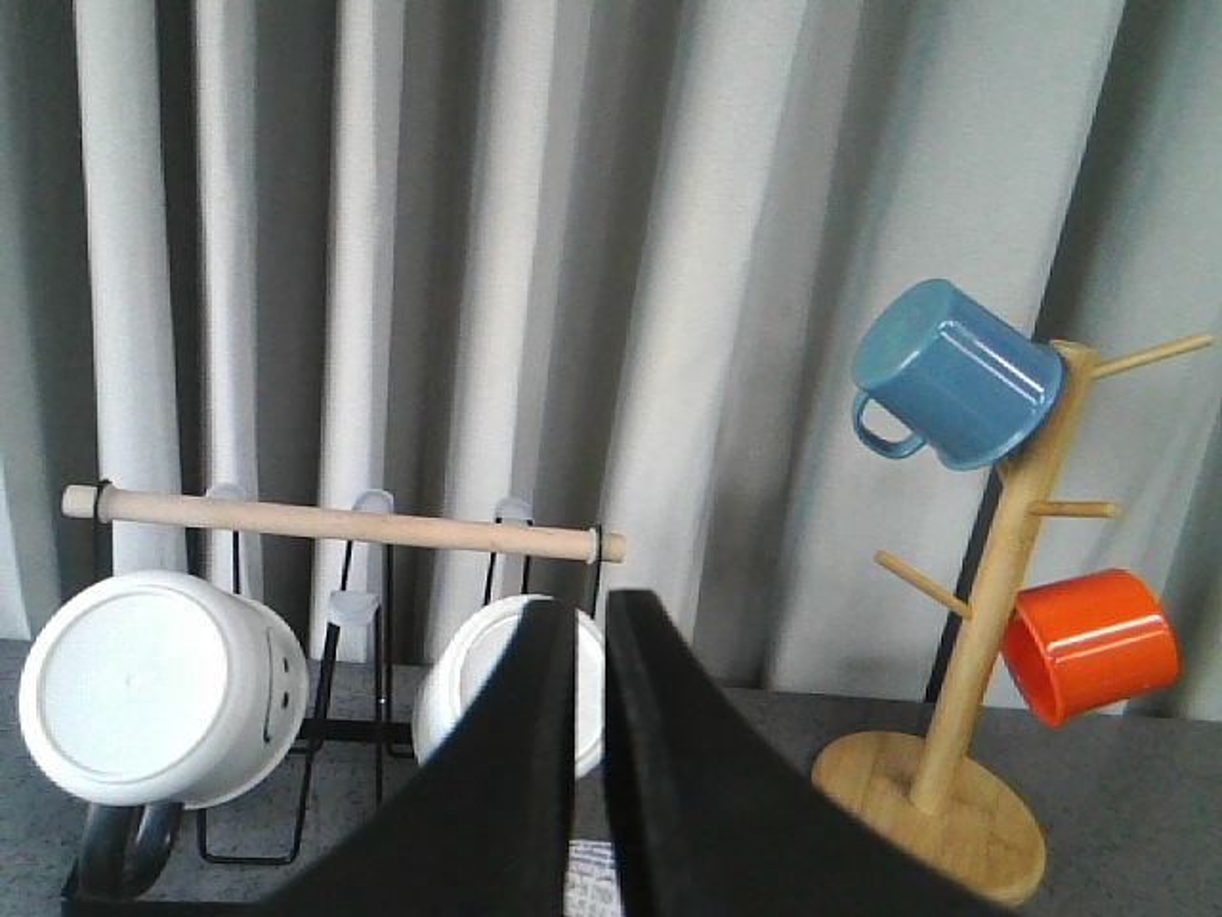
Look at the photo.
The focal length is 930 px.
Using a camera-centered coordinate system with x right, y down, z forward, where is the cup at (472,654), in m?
(-0.056, 0.095, 0.377)
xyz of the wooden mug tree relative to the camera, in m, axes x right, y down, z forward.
(0.176, 0.217, 0.551)
